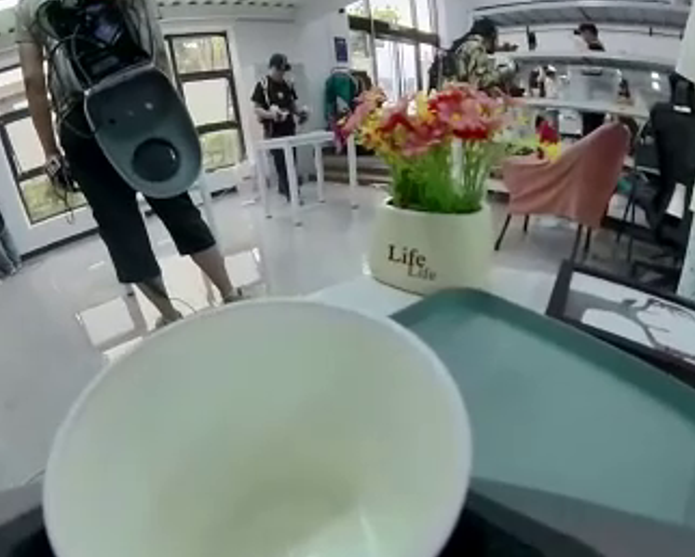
How much distance separates the camera from the flower pot at pixel (428,262)? Answer: 30.4 centimetres
